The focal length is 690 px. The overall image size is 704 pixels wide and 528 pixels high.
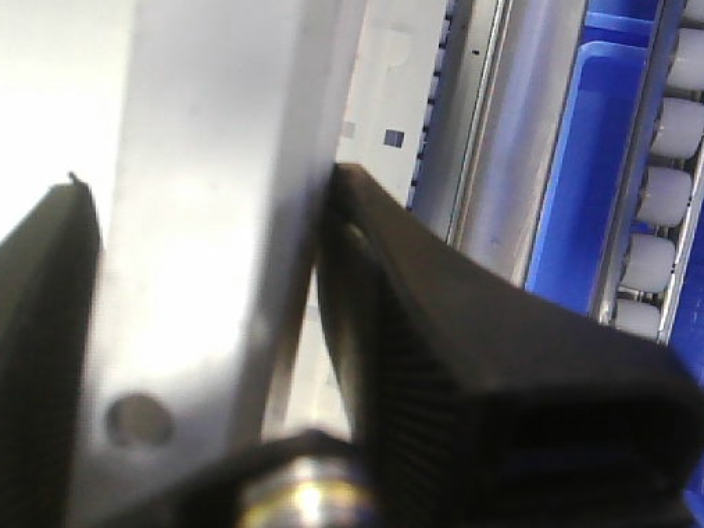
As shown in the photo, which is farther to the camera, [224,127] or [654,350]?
[224,127]

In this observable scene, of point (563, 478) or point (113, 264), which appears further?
point (113, 264)

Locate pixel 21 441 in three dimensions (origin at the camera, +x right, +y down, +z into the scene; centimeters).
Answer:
(-3.6, 2.0, 7.9)

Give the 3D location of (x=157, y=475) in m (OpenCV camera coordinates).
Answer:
(-0.024, 0.026, 0.085)

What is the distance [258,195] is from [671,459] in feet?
0.189

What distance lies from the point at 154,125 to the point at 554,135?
22.5 cm

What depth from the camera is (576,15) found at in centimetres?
28.1

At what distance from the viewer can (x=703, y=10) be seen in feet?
1.024

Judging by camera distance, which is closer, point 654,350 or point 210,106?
point 654,350

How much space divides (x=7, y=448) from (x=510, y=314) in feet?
0.180

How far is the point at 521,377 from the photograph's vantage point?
0.195 ft

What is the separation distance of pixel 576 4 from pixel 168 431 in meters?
0.259

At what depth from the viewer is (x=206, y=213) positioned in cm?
9.0

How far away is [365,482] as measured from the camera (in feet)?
0.209

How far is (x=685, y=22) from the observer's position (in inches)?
12.33

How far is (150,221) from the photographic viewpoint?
0.090 metres

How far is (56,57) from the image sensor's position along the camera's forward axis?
0.977ft

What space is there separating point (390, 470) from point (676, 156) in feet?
0.942

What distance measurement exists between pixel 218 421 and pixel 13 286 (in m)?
0.029

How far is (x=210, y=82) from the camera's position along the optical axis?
0.090 meters

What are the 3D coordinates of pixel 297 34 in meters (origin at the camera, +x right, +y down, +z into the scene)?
(-0.007, -0.029, 0.088)
